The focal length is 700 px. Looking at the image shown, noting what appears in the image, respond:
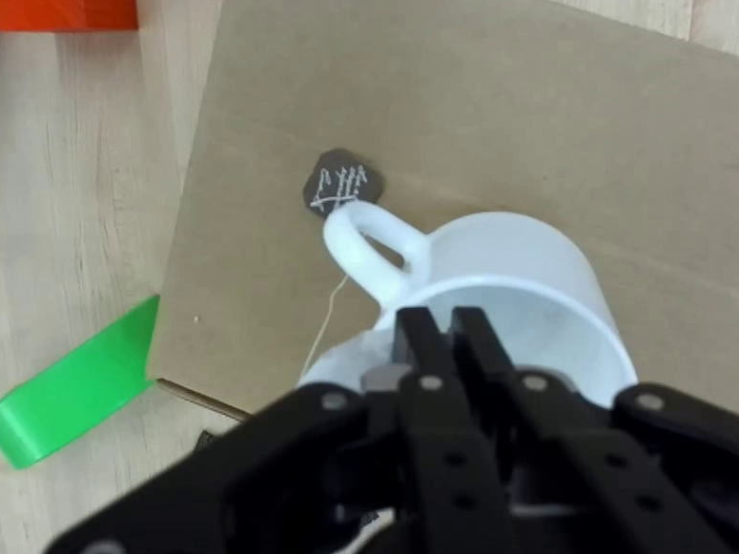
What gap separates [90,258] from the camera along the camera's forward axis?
1.356 ft

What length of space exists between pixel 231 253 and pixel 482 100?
0.398ft

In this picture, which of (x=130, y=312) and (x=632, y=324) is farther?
(x=130, y=312)

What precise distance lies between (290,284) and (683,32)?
20.8 centimetres

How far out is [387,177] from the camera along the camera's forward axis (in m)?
0.278

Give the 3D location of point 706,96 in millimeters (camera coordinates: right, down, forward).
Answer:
(115, -62, 251)

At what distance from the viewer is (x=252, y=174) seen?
288 mm

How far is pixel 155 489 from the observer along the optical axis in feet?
0.310

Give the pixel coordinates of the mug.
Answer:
(514, 248)

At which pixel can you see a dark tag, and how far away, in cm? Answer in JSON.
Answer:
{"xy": [343, 185], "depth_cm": 27.9}

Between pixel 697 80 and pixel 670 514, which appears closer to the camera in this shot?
pixel 670 514

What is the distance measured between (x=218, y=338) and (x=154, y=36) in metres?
0.170

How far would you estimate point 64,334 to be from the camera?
43.2 cm

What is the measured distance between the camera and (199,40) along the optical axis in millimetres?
363

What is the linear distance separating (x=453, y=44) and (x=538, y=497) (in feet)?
0.625

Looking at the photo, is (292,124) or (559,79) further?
(292,124)

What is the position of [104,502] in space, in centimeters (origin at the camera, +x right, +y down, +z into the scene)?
(-18.1, 15.5, 46.5)

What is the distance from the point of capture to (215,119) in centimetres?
28.4

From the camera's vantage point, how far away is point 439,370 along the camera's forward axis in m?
0.133

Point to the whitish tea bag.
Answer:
(353, 358)
